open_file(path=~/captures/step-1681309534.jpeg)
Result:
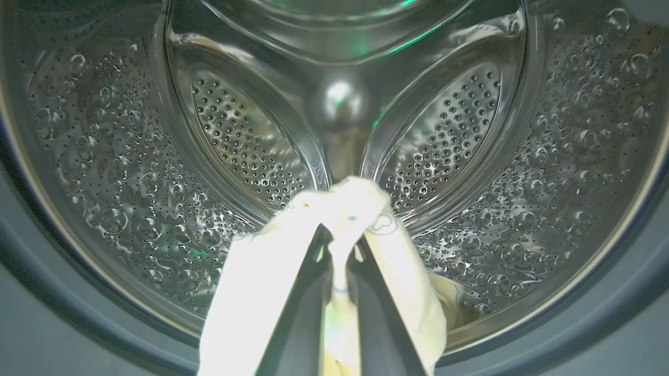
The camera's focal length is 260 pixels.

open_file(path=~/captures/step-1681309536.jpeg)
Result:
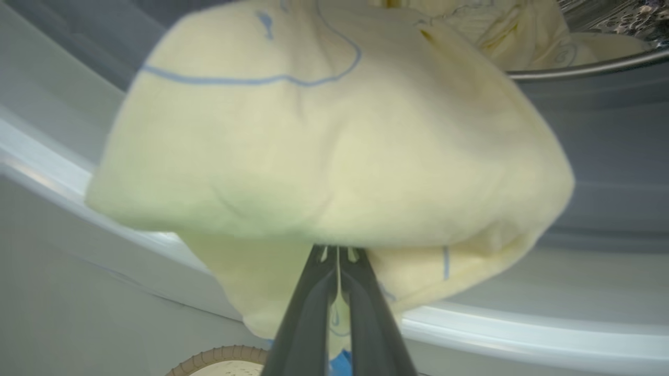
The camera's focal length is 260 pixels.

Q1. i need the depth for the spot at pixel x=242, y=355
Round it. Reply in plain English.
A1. The spot at pixel x=242, y=355 appears at a camera distance of 8 inches.

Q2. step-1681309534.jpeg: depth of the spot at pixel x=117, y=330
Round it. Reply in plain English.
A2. The spot at pixel x=117, y=330 is at a depth of 7 inches.

